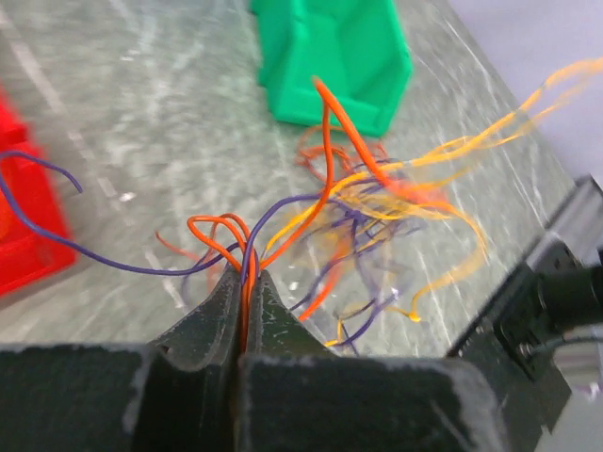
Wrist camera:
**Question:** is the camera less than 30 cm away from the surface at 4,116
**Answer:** Yes.

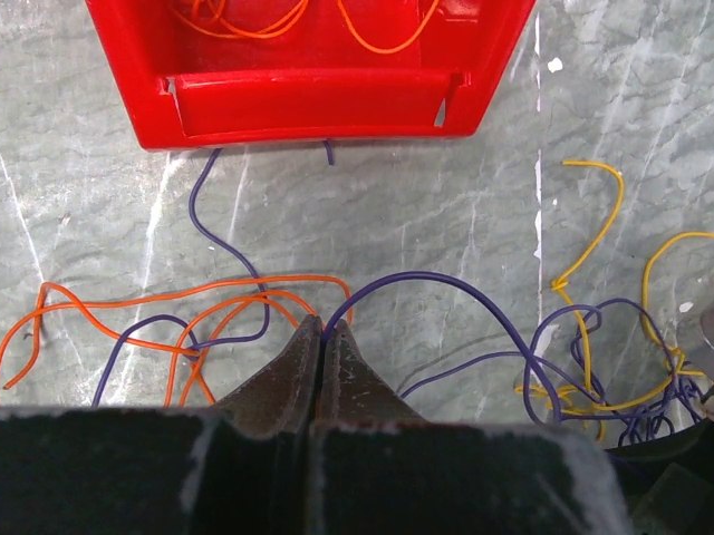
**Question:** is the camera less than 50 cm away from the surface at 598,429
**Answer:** Yes.

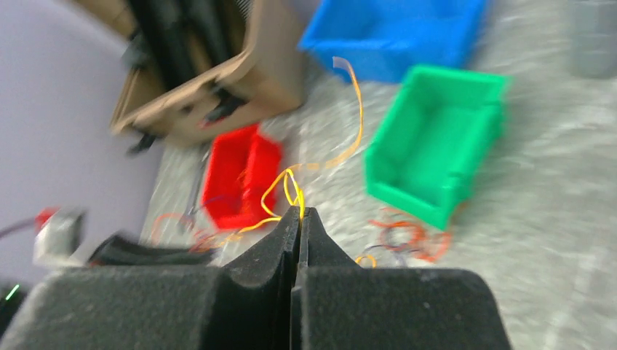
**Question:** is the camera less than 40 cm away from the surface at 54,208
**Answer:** No.

